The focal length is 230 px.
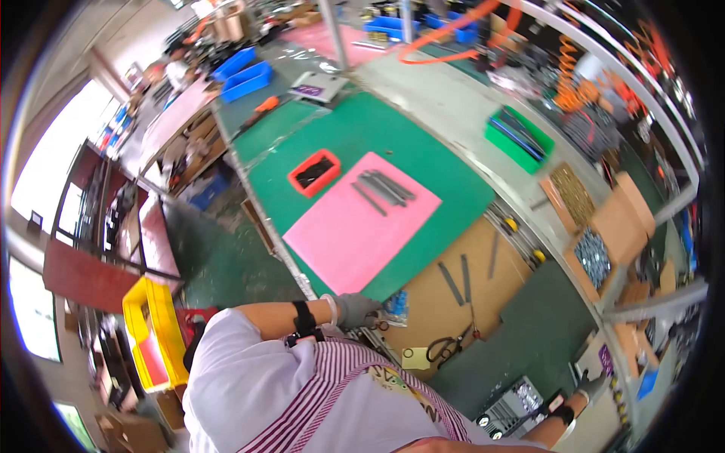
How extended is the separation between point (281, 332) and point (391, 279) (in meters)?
0.334

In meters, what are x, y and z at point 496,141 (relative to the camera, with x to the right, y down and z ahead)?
(0.466, -0.279, 0.659)

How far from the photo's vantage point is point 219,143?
4.959ft

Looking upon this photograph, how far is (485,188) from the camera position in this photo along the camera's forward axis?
0.648m

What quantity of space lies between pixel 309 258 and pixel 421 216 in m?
0.333

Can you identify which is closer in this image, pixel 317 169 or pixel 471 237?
pixel 471 237

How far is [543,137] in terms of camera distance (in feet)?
1.957

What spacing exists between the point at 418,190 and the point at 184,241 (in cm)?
209.9

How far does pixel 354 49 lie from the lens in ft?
3.449

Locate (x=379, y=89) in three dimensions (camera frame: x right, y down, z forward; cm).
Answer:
(8.1, -56.4, 85.7)

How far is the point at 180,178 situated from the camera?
1.409m

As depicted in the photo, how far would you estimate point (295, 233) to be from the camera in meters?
0.667

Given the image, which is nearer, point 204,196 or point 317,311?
point 317,311

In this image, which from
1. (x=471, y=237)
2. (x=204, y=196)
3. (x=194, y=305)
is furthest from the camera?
(x=204, y=196)

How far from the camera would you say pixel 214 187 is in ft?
5.773

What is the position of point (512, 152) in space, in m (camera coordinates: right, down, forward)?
(0.511, -0.238, 0.634)

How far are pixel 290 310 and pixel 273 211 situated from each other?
49.1cm

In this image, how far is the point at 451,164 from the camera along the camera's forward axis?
688mm

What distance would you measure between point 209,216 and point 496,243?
2070 mm

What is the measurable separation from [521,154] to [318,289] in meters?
0.766

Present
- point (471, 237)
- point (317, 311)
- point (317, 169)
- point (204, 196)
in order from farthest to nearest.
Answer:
point (204, 196) → point (317, 169) → point (471, 237) → point (317, 311)

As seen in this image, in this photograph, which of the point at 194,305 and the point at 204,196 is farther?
the point at 204,196

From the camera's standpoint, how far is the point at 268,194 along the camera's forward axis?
0.792m
